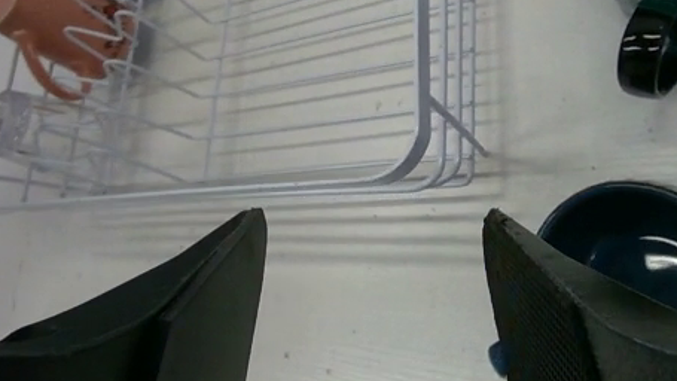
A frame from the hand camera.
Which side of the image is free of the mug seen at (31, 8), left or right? right
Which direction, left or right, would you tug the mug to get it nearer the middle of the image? right
